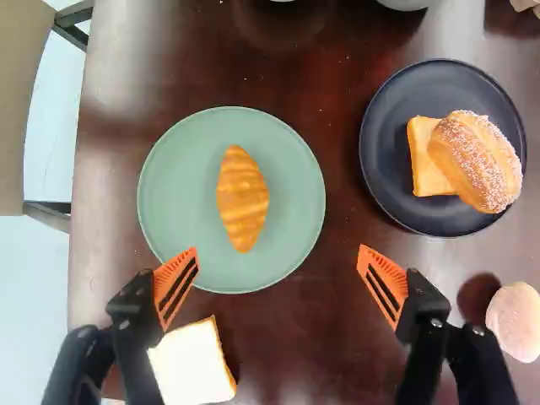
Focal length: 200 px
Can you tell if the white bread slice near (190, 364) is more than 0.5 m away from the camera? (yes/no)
no

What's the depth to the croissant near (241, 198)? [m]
0.244 m

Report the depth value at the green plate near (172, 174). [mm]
276 mm

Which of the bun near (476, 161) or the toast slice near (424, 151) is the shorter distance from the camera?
the bun

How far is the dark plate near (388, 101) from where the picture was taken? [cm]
27.8 cm

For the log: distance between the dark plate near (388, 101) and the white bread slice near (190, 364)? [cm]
45.7 cm

